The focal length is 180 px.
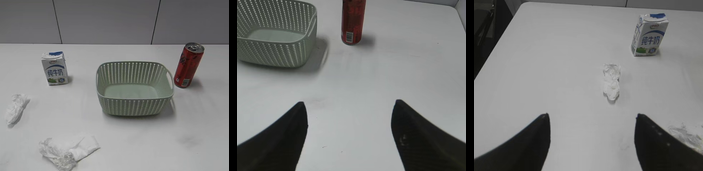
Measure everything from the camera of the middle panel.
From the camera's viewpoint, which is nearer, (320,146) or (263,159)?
(263,159)

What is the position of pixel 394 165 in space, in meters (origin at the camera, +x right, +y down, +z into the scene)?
(0.069, 0.142, 0.288)

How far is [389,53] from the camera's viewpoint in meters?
0.454

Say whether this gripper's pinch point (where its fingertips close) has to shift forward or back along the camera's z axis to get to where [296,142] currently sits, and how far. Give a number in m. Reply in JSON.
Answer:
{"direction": "back", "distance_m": 0.023}

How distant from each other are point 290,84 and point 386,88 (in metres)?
0.208

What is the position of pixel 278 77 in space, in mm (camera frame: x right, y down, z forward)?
(-163, -3, 387)

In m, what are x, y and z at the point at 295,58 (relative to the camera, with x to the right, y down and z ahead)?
(-0.116, -0.043, 0.360)

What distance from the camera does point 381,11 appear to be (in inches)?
22.39

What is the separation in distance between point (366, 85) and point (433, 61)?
18.9 centimetres

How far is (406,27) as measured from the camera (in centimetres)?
52.4

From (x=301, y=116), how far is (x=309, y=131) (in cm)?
22.7

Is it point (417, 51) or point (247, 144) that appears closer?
point (247, 144)

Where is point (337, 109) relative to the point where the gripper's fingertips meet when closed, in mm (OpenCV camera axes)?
(-28, 36, 225)

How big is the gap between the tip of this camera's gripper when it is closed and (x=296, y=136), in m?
0.038

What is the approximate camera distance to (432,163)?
69 millimetres

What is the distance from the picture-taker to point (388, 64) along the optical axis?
0.428 m

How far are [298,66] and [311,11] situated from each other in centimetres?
13.4

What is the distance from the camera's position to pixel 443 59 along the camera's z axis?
447mm

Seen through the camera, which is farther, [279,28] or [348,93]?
[279,28]

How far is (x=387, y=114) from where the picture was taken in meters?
0.344

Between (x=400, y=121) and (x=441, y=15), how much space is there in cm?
58.4

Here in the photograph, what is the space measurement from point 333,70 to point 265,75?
5.88 inches

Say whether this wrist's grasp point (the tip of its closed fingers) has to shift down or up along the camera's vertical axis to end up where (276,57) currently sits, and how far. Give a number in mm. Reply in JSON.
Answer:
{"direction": "up", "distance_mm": 68}

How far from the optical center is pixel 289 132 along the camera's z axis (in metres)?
0.089

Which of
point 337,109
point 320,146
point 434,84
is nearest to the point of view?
point 320,146

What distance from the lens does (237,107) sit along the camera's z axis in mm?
338

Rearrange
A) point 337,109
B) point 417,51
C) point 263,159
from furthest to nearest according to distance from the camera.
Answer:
point 417,51, point 337,109, point 263,159
